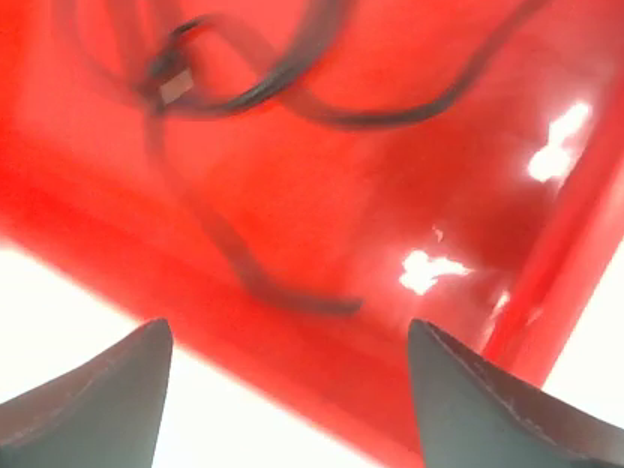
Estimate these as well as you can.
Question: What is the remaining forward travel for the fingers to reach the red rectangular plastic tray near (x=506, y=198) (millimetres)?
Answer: Looks like 127 mm.

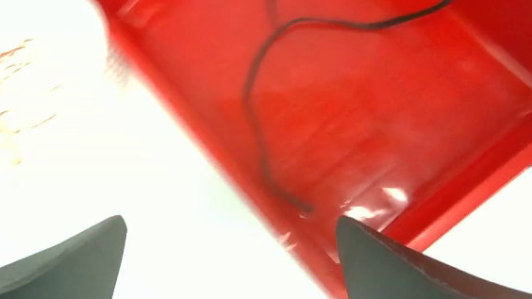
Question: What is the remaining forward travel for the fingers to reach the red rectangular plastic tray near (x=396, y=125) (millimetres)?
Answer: Looks like 205 mm.

